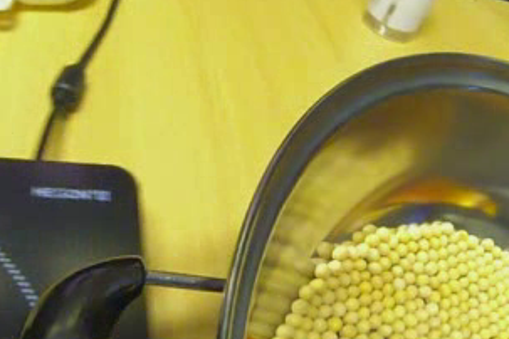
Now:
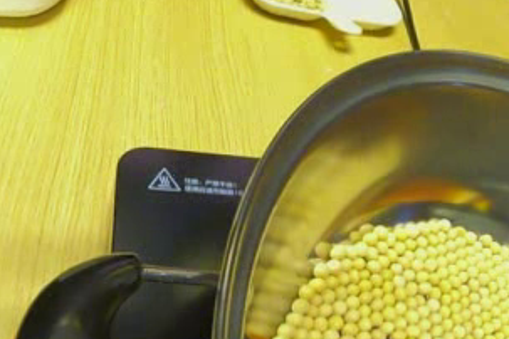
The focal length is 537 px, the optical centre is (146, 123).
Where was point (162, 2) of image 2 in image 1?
out of view
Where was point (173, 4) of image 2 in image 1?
out of view
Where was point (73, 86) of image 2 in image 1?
out of view
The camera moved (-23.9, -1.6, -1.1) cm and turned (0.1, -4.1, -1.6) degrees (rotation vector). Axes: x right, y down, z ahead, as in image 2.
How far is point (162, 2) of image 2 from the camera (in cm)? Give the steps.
In image 1: out of view, so can't triangulate
Estimated depth ≈ 42.0 cm
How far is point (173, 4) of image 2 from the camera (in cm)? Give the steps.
In image 1: out of view, so can't triangulate
Estimated depth ≈ 42.1 cm
